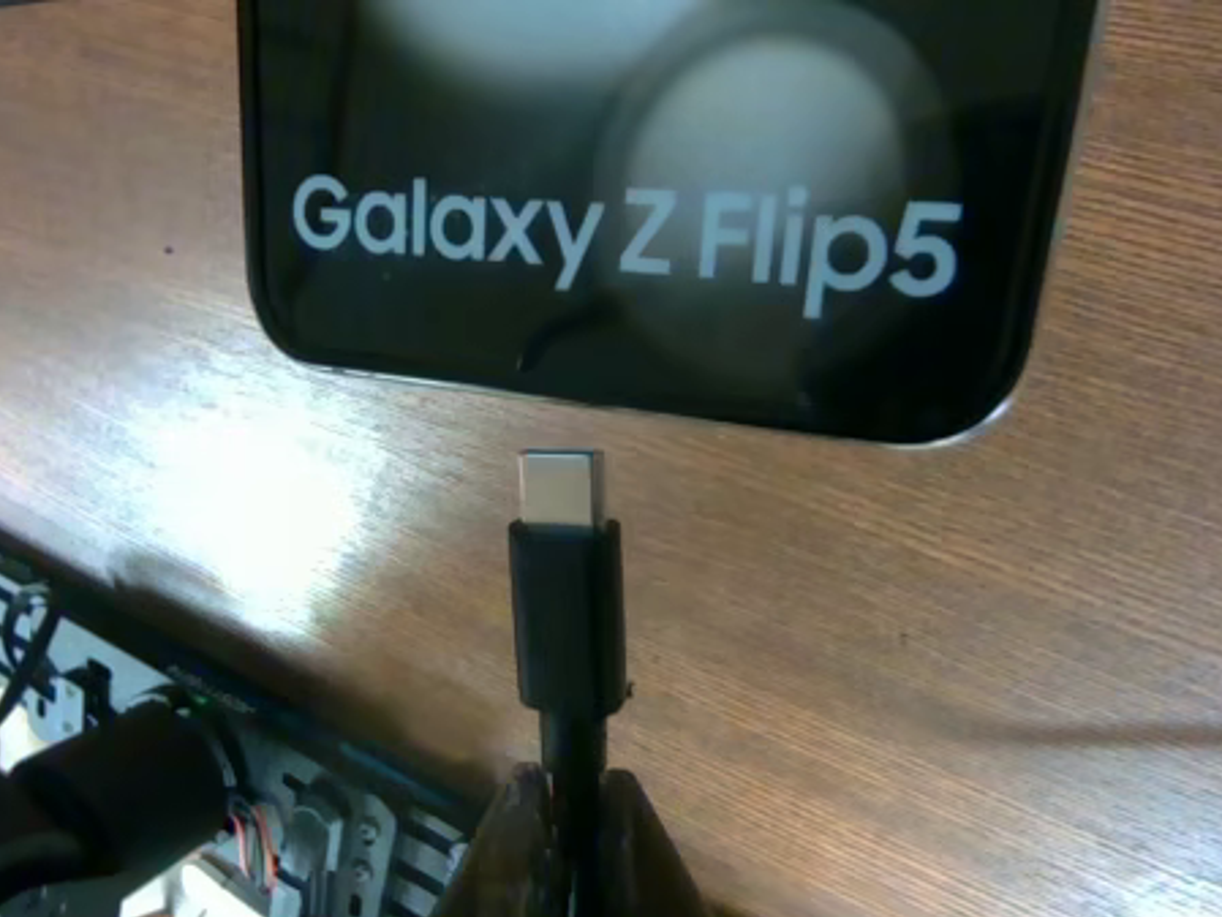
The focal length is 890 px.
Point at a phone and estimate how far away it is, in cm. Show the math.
Location: (657, 205)
Edges: (249, 221), (1054, 221)
Apparent size = 1054 − 249 = 805 px
True size ≈ 6.8 cm
Depth = focal length × true size ÷ apparent size = 890 × 6.8 ÷ 805 = 7.5 cm
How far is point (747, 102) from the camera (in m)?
0.066
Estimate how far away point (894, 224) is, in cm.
6.4
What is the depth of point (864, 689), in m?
0.269
